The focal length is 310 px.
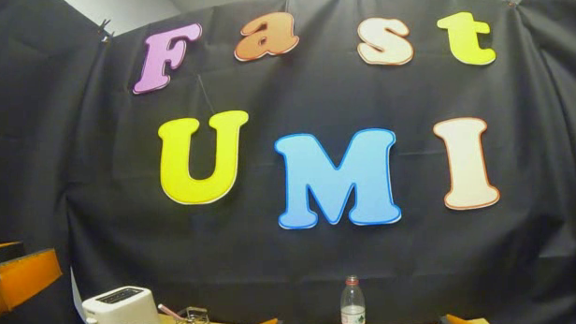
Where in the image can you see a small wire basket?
[195,322]

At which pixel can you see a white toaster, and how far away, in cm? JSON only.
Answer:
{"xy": [121, 307], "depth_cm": 59.9}

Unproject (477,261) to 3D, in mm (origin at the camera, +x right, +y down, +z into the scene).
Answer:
(504, 300, 649)

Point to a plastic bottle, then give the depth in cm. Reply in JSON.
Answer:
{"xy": [352, 313], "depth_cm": 61.6}

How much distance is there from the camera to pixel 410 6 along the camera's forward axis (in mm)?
889

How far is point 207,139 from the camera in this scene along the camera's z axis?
3.076 feet

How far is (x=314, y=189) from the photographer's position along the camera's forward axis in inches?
32.33

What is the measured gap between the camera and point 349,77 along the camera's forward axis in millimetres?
867

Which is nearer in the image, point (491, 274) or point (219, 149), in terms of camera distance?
point (491, 274)

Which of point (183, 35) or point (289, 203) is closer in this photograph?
point (289, 203)

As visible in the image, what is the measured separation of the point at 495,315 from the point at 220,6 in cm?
159.2

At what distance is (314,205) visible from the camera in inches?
32.61

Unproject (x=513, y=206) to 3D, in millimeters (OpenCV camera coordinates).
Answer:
(614, 123, 645)

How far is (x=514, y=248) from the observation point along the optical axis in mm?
615

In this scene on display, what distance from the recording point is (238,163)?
89.7 centimetres

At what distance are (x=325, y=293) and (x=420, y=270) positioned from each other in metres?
0.276

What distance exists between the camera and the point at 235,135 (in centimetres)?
90.9

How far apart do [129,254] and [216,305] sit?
0.382 m

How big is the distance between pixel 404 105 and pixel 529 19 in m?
0.645
